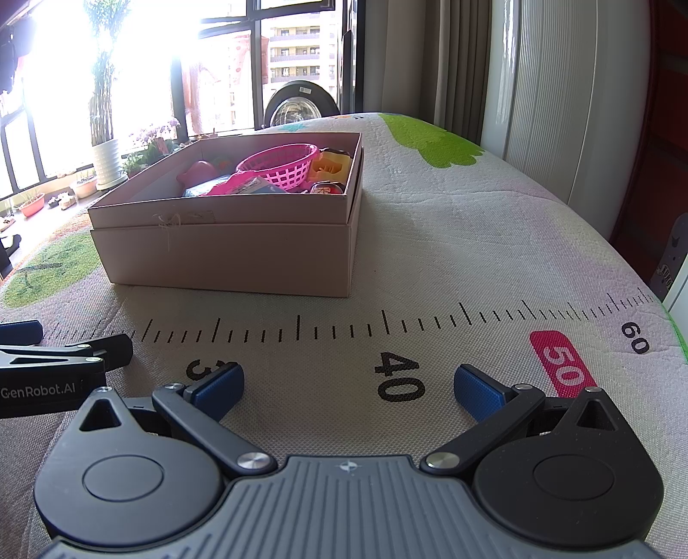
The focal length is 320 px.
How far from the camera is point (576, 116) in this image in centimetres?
42.7

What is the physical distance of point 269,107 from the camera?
60.66 inches

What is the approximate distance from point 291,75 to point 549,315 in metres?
2.577

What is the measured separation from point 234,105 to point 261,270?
2619 millimetres

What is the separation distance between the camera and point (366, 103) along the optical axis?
0.693 meters

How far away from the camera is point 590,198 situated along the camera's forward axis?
52.7 centimetres

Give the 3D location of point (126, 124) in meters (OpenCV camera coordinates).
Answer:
(-1.845, -1.332, 1.925)

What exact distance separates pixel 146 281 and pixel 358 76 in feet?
2.300

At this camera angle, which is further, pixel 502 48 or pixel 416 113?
pixel 416 113

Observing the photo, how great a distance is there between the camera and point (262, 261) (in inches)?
7.06

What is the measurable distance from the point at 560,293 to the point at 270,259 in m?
0.202

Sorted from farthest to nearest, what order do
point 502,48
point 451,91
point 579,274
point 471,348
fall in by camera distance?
1. point 451,91
2. point 502,48
3. point 579,274
4. point 471,348

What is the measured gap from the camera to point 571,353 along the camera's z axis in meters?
0.154

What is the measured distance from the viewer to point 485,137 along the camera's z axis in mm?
623

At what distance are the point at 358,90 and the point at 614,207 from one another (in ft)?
2.249

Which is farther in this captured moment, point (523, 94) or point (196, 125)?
point (196, 125)

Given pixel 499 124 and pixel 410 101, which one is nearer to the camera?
pixel 499 124

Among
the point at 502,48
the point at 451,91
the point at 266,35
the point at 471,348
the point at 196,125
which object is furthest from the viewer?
the point at 196,125

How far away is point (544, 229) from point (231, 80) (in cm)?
264.7

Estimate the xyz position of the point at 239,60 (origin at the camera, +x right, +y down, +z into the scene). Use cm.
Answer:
(-87.0, -177.7, 196.9)

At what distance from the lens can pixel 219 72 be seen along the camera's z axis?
1.997 meters

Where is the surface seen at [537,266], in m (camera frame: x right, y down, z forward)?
(0.151, -0.015, 0.224)

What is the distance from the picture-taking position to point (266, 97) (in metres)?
2.171
